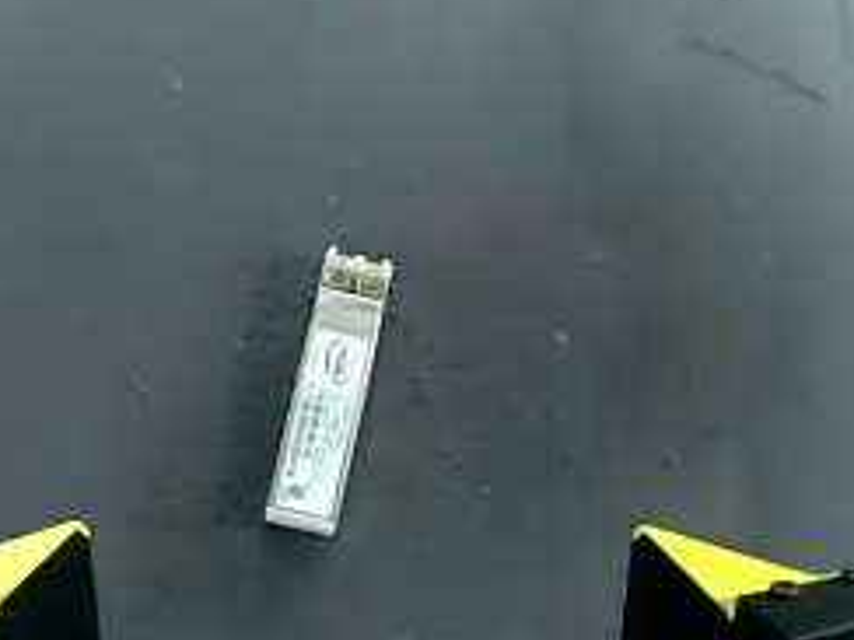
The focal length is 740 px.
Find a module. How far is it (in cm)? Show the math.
Pixel: (330, 386)
Edge pixels: (298, 528), (360, 255)
Size in the image = sqrt((360 - 298)^2 + (528 - 255)^2) = 280 px
Real size ≈ 5.6 cm
Depth = focal length * real size / size in the image = 740 * 5.6 / 280 = 14.8 cm
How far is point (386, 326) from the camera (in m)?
0.156
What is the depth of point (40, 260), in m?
0.150
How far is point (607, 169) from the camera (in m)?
0.175
